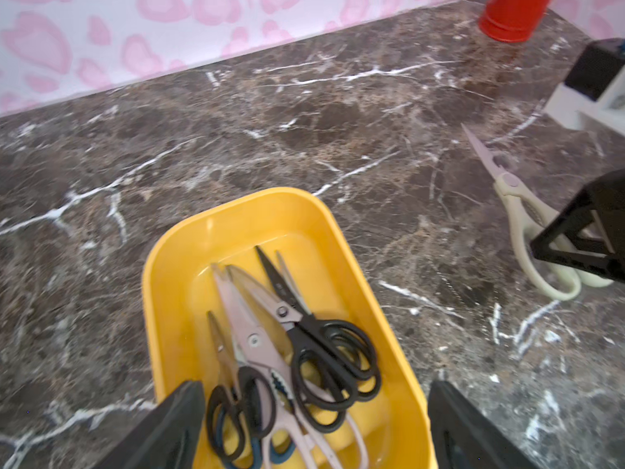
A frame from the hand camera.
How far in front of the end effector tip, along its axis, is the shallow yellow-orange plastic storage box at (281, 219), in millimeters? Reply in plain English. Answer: Along the gripper's pointing direction, the shallow yellow-orange plastic storage box at (281, 219) lies ahead of the fingertips by 202 mm.
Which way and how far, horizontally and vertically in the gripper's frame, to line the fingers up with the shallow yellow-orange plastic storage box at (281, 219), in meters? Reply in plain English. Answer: The alignment correction needed for the shallow yellow-orange plastic storage box at (281, 219) in the gripper's frame is 0.036 m left and 0.026 m down.
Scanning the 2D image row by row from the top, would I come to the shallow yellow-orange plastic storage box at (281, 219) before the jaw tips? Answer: Yes.
